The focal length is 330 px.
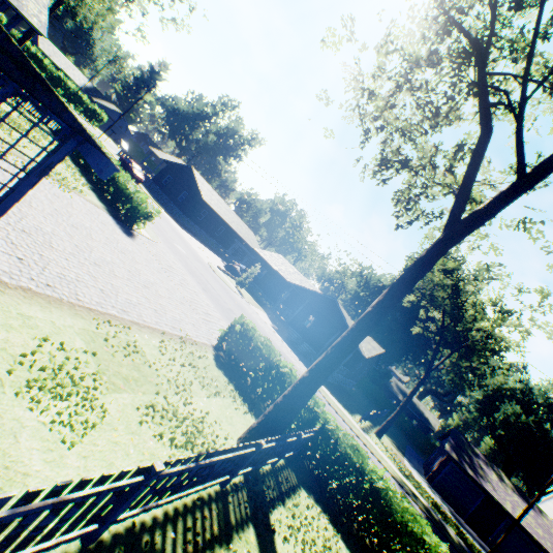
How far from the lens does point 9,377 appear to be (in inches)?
224

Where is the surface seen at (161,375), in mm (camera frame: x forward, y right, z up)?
(9442, -3114, -2683)

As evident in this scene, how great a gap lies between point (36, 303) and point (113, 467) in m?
4.12

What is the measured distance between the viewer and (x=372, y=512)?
10.7 m

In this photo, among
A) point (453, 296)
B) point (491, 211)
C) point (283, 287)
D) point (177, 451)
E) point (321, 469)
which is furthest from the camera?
point (283, 287)

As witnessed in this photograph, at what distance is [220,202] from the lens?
53.1 m

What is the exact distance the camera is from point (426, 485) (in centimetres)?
3011

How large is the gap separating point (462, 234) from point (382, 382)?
59.0 metres

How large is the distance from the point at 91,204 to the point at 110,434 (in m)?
14.9

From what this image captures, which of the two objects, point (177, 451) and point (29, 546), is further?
point (177, 451)

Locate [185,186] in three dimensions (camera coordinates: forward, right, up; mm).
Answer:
(47658, -12980, 13085)

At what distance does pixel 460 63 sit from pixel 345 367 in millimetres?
32587

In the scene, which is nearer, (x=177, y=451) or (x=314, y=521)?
(x=177, y=451)

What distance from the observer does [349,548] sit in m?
9.98

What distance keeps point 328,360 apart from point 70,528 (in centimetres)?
659

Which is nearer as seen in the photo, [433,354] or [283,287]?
[433,354]

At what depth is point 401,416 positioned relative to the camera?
53.1 meters

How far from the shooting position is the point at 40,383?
6067 mm

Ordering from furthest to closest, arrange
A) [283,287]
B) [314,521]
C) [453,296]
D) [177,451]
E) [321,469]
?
[283,287], [453,296], [321,469], [314,521], [177,451]

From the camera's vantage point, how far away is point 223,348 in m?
14.9

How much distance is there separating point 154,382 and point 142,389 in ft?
2.10

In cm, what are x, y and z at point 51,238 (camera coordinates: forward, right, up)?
(1087, -713, 126)

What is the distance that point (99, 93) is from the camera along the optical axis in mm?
74819
